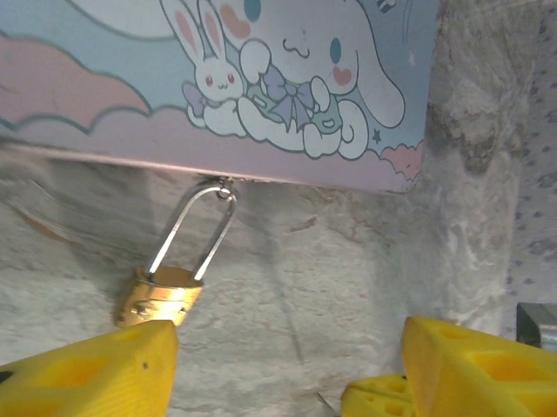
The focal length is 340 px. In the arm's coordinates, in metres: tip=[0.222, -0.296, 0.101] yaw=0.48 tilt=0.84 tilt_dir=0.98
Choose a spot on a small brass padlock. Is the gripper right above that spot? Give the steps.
Small brass padlock: pixel (161, 296)
Going straight down, the gripper lands at: (177, 285)
Error right in the picture ≈ -0.005 m
Error up in the picture ≈ -0.004 m
Picture right, in the arm's axes = (cos(yaw), sin(yaw)) = (cos(0.48), sin(0.48)) = (0.887, 0.462)
Picture up, in the arm's axes = (-sin(yaw), cos(yaw)) = (-0.462, 0.887)
Move = error right × picture right + error up × picture up = -0.005 × (0.887, 0.462) + (-0.004) × (-0.462, 0.887) = (-0.003, -0.006) m
Goal = tip + move = (0.222, -0.296) + (-0.003, -0.006) = (0.219, -0.302) m
Distance to move = √((-0.003)² + (-0.006)²) = 0.007 m
Lined up (within 0.02 m)? 0.007 < 0.02, so yes
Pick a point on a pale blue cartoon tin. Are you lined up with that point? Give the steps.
Pale blue cartoon tin: pixel (218, 87)
Going straight down, the gripper lands at: (177, 285)
Error right in the picture ≈ -0.013 m (as if seen from straight overhead; perspective puts the point's pixel right of the landing spot)
Error up in the picture ≈ 0.066 m
Picture right, in the arm's axes = (cos(yaw), sin(yaw)) = (cos(0.48), sin(0.48)) = (0.887, 0.462)
Picture up, in the arm's axes = (-sin(yaw), cos(yaw)) = (-0.462, 0.887)
Move = error right × picture right + error up × picture up = -0.013 × (0.887, 0.462) + 0.066 × (-0.462, 0.887) = (-0.042, 0.053) m
Goal = tip + move = (0.222, -0.296) + (-0.042, 0.053) = (0.180, -0.243) m
Distance to move = √((-0.042)² + 0.053²) = 0.068 m
Lined up (within 0.02 m)? 0.068 ≥ 0.02, so no
